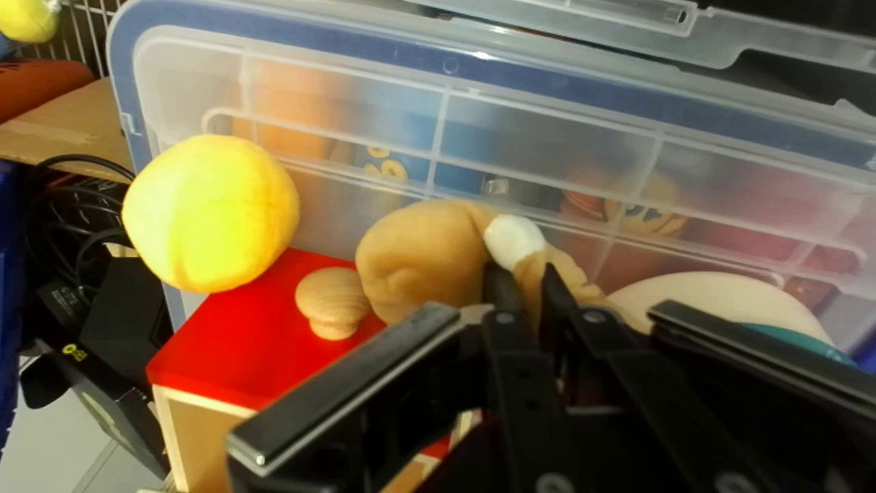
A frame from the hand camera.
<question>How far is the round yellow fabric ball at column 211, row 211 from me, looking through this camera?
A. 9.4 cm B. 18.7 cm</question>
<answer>B</answer>
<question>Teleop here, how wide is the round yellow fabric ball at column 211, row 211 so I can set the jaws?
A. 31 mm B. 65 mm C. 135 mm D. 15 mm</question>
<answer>B</answer>
